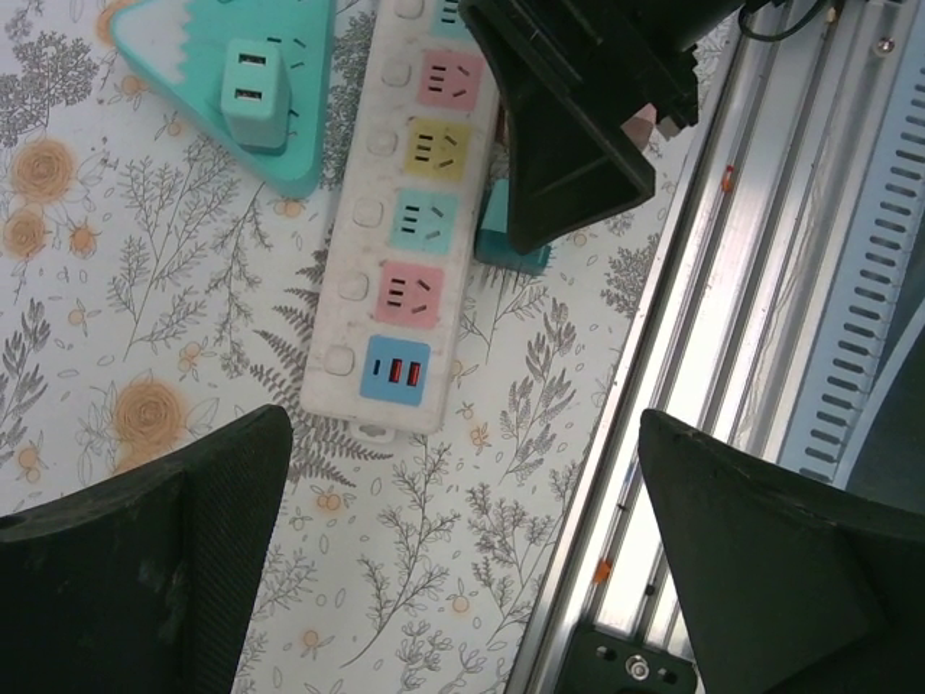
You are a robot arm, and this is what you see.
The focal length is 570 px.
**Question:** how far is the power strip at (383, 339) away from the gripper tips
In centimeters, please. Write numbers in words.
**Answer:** Seventeen centimetres

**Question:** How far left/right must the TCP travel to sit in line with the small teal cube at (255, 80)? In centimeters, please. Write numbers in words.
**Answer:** Left by ten centimetres

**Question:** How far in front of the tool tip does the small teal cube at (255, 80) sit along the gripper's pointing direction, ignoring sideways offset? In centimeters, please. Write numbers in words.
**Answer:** Nineteen centimetres

